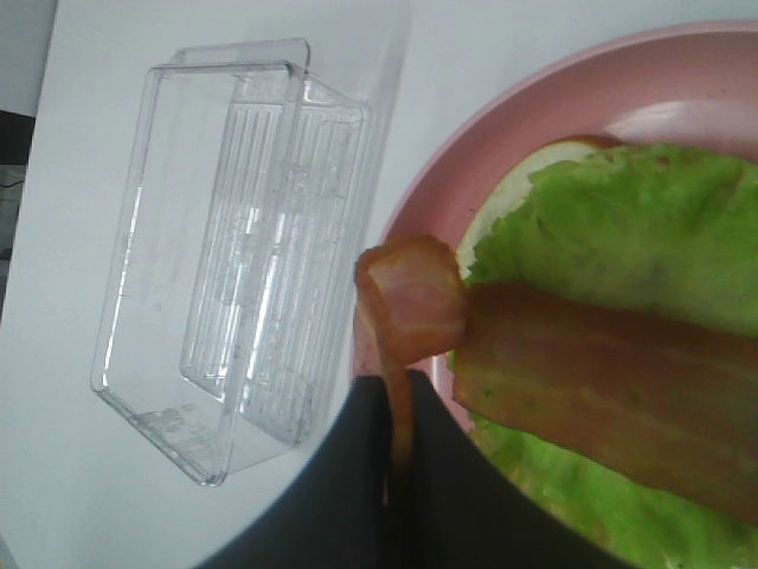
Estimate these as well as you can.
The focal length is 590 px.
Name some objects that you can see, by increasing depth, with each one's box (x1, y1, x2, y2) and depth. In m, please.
- green lettuce leaf: [467, 143, 758, 569]; 0.160 m
- pink plate: [385, 20, 758, 428]; 0.173 m
- clear plastic container: [92, 26, 405, 485]; 0.331 m

